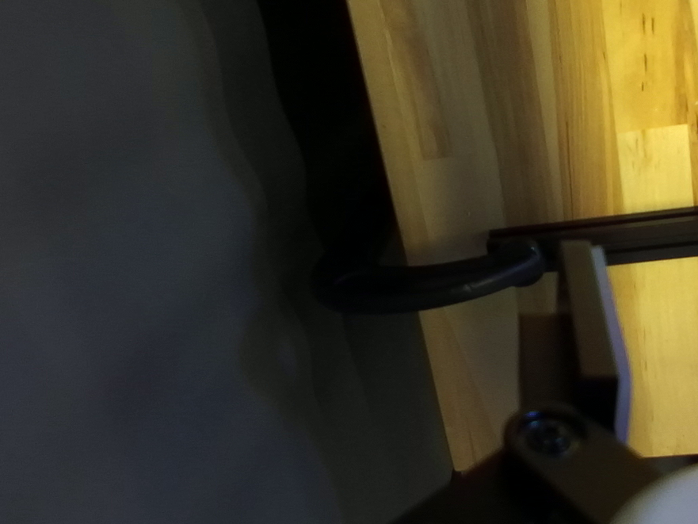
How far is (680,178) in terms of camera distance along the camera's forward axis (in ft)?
1.303

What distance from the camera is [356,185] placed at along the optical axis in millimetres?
548

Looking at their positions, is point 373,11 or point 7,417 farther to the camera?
point 373,11

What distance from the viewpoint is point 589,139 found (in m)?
0.401

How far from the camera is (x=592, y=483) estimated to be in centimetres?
9.0

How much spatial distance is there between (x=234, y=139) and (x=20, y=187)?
16.4 centimetres

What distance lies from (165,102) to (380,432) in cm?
29.4

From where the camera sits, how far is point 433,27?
0.399m

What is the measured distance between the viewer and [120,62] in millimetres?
420

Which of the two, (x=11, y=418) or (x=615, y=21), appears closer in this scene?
(x=11, y=418)

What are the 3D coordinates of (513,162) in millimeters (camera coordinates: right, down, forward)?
(83, -50, 416)

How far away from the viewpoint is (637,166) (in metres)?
0.400

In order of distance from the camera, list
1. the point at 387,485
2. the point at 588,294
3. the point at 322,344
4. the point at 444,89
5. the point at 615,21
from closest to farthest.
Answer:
1. the point at 588,294
2. the point at 615,21
3. the point at 444,89
4. the point at 322,344
5. the point at 387,485

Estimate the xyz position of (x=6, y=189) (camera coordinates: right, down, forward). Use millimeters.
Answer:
(-129, -28, 351)

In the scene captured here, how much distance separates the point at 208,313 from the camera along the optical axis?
18.11 inches

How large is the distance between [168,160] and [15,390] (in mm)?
148

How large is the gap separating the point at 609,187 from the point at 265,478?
25.3 cm

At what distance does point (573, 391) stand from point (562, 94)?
1.032ft

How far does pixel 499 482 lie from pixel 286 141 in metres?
0.469

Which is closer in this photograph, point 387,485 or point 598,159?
point 598,159

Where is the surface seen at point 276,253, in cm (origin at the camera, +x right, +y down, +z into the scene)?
(-4.2, -0.5, 53.3)

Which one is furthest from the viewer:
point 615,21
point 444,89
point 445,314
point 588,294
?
point 445,314

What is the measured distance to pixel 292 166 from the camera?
1.832ft
